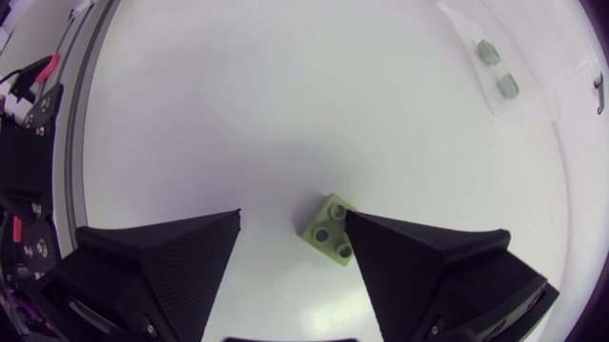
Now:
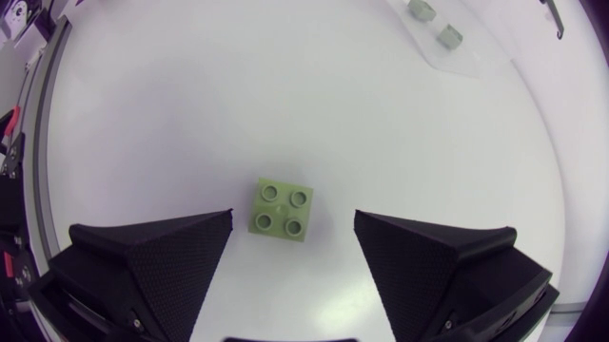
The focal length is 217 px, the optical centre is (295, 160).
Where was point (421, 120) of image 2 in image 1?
[477, 161]
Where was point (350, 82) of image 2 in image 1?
[431, 114]
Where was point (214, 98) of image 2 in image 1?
[312, 99]
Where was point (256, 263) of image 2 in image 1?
[331, 271]
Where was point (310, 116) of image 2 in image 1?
[399, 140]
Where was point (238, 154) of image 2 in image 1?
[333, 163]
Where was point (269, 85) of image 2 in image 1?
[366, 100]
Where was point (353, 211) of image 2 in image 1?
hidden
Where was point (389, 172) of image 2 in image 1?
[449, 204]
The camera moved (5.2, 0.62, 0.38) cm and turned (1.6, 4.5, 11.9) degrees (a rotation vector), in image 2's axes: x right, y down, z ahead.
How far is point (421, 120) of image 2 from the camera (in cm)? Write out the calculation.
In image 1: (477, 161)
Lens distortion: too large to triangulate
Estimated depth ≈ 17.0 cm
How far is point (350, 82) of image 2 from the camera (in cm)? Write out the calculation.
In image 1: (431, 114)
Lens distortion: too large to triangulate
Estimated depth ≈ 17.0 cm
